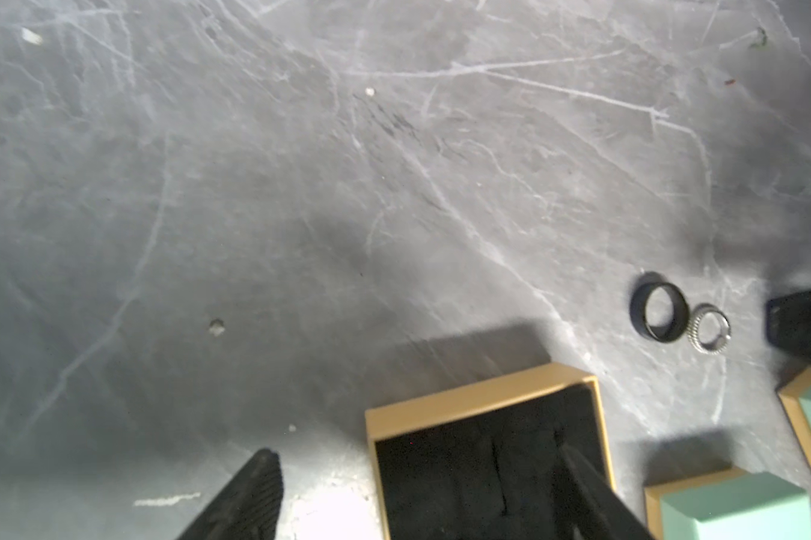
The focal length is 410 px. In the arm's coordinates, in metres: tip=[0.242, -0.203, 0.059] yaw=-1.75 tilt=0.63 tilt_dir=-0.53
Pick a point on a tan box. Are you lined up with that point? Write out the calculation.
Tan box: at (465, 402)
Going straight down, the gripper lands at: (398, 422)
Gap right in the picture ≈ 0.023 m
Gap up in the picture ≈ 0.004 m
Picture right, in the arm's axes = (cos(yaw), sin(yaw)) = (cos(-1.75), sin(-1.75)) = (-0.178, -0.984)
Picture up, in the arm's axes = (-sin(yaw), cos(yaw)) = (0.984, -0.178)
Move = gap right * picture right + gap up * picture up = 0.023 * (-0.178, -0.984) + 0.004 * (0.984, -0.178) = (0.000, -0.023) m
New position = tip + move = (0.242, -0.203) + (0.000, -0.023) = (0.242, -0.226) m
Length of the move = sqrt(0.000^2 + (-0.023)^2) = 0.023 m
Lined up (within 0.02 m)? 0.023 >= 0.02, so no
